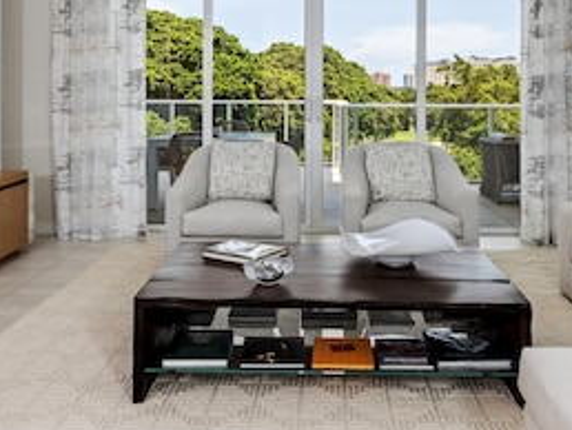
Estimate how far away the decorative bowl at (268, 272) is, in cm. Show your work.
Edge pixels: (244, 275), (294, 263)
True span: about 20.3 cm
Span in the image = sqrt((294 - 244)^2 + (275 - 263)^2) = 51 px
Focal length: about 730 px
Depth = focal length * true span / span in the image = 730 * 20.3 / 51 = 290.6 cm
